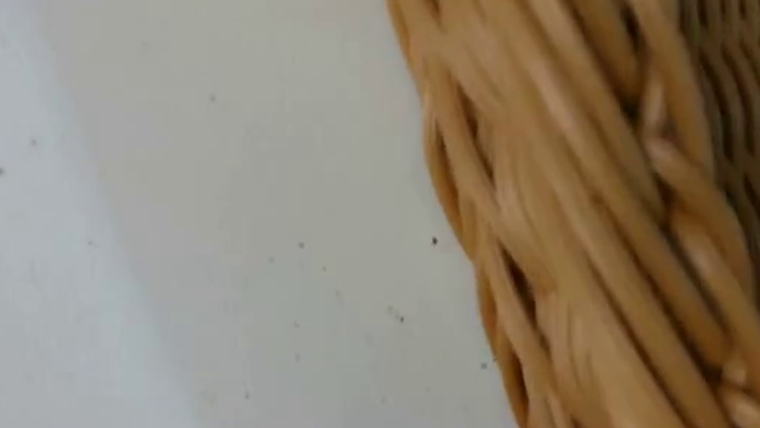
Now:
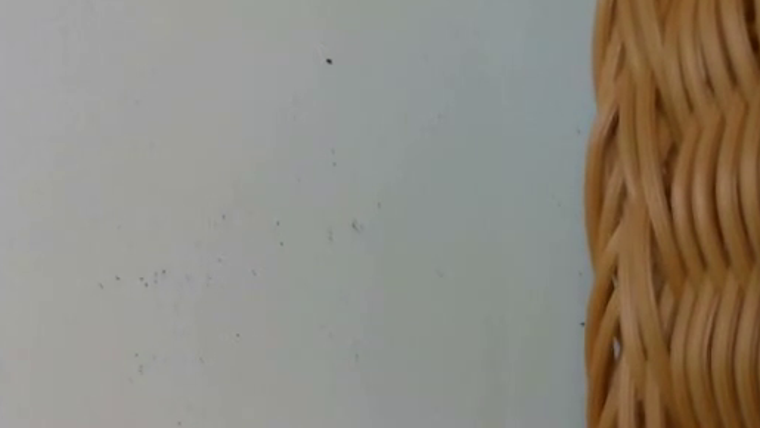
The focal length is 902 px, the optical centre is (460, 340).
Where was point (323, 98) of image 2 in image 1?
out of view
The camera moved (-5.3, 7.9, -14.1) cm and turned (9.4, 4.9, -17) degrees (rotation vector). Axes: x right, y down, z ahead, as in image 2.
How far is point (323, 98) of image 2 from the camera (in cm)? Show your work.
Match in image 1: out of view, so can't triangulate
Estimated depth ~ 24.7 cm
